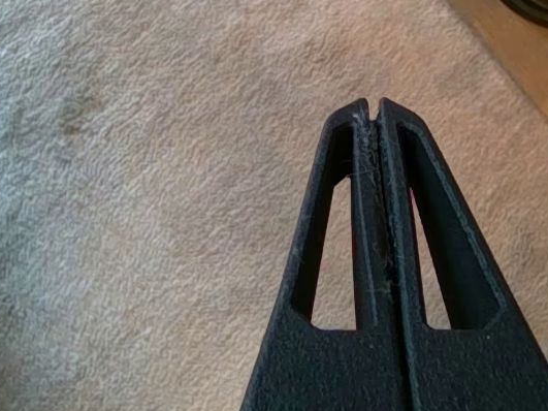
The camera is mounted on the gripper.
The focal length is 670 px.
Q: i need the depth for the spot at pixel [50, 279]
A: ~0.678 meters
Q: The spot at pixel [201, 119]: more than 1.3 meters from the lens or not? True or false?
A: false
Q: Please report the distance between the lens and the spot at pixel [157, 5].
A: ~0.697 meters
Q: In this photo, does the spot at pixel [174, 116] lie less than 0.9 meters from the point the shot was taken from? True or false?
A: true
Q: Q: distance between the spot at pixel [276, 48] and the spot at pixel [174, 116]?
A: ~0.124 meters
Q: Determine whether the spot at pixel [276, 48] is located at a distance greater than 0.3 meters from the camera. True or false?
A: true
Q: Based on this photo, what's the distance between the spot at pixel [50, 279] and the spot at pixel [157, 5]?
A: ~0.294 meters
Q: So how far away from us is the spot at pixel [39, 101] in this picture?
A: ~0.693 meters
